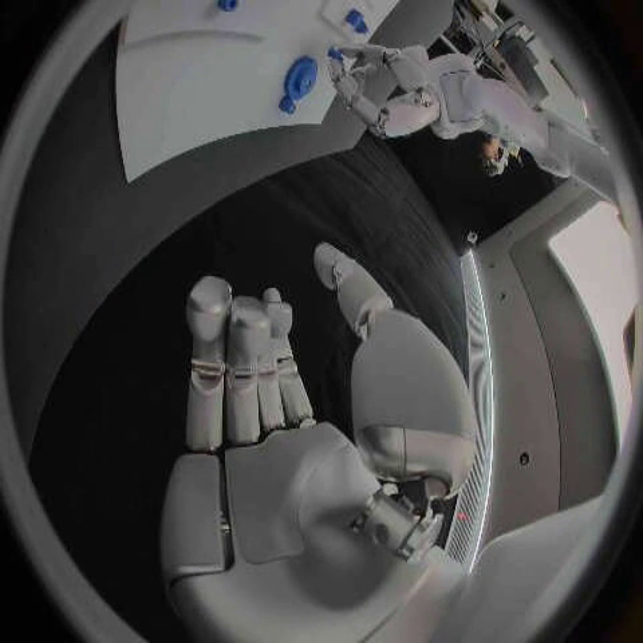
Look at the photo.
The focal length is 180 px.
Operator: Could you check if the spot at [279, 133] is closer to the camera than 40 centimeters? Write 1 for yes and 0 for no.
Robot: 1
